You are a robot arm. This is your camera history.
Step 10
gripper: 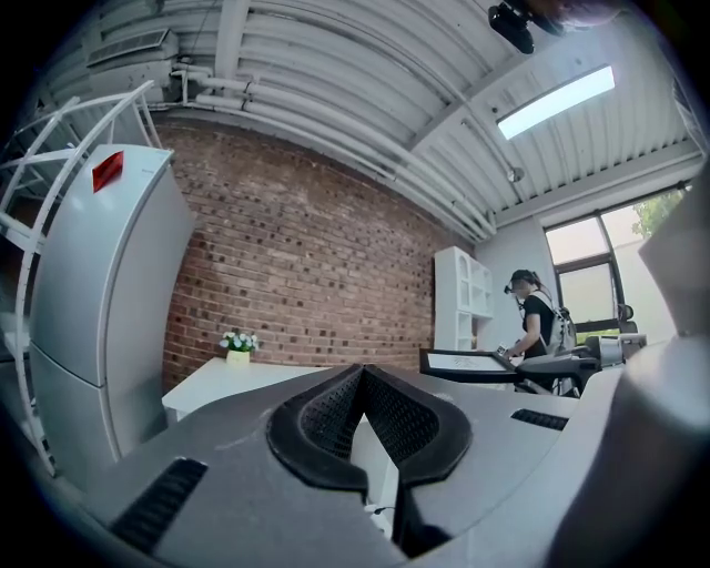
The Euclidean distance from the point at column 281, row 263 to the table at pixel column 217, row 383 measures seventy-eight centimetres.
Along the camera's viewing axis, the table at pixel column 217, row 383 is forty-nine centimetres out.
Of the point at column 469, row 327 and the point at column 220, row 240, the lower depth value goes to the point at column 220, row 240.
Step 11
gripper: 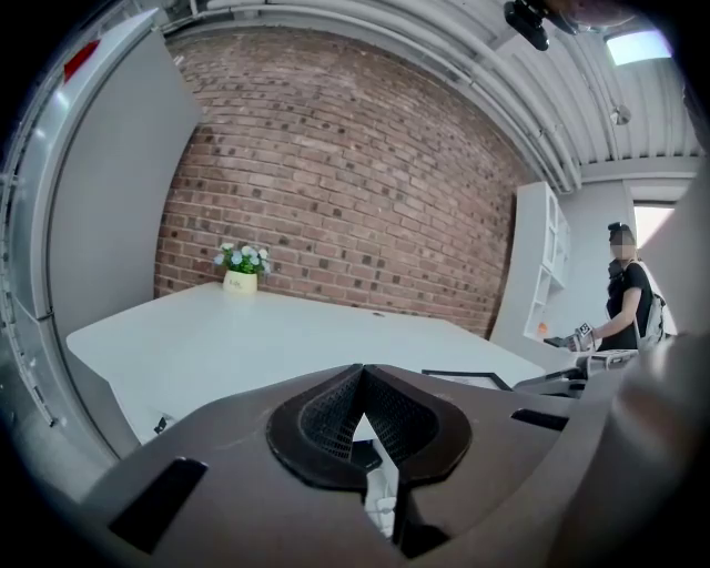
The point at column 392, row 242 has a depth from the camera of eighty-two centimetres.
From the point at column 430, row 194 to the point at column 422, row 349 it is eighty-two centimetres.
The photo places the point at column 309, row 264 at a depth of seventy-three centimetres.
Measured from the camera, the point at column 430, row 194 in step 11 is eighty-four centimetres away.
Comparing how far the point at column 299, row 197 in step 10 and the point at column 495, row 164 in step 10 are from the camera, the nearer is the point at column 299, row 197 in step 10.
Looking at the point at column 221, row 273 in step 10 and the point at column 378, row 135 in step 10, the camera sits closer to the point at column 221, row 273 in step 10.
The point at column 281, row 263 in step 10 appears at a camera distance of one hundred seven centimetres.
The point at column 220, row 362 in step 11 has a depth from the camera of twenty-two centimetres.
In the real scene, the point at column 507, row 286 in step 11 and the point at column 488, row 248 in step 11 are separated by thirty-six centimetres, point to point.
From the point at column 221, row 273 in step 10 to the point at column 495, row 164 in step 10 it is two hundred ninety centimetres.
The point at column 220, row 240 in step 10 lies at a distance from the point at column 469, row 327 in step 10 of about two hundred twenty-six centimetres.
